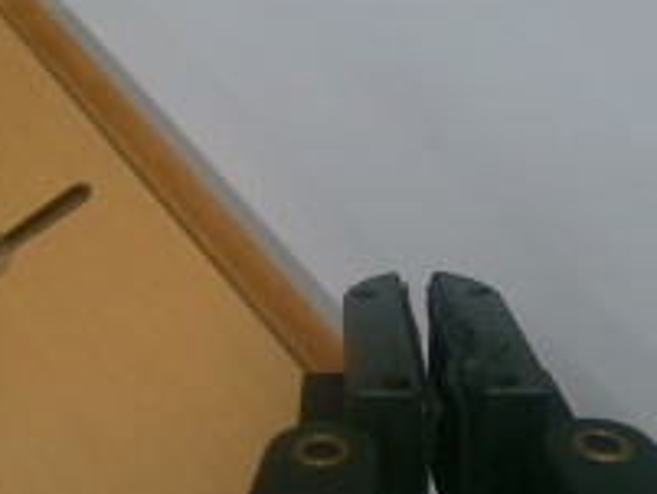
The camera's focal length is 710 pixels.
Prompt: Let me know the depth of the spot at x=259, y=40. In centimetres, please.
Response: The spot at x=259, y=40 sits about 20.4 centimetres away.

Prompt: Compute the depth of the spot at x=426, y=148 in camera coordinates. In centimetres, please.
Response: It's roughly 18.6 centimetres from the lens.

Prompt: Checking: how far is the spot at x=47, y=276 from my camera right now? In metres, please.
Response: 0.165 metres.

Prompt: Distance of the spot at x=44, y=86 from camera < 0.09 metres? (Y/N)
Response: N

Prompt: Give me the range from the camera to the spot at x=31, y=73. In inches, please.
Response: Roughly 7.5 inches.

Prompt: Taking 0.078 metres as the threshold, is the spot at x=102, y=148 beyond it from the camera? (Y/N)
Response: Y

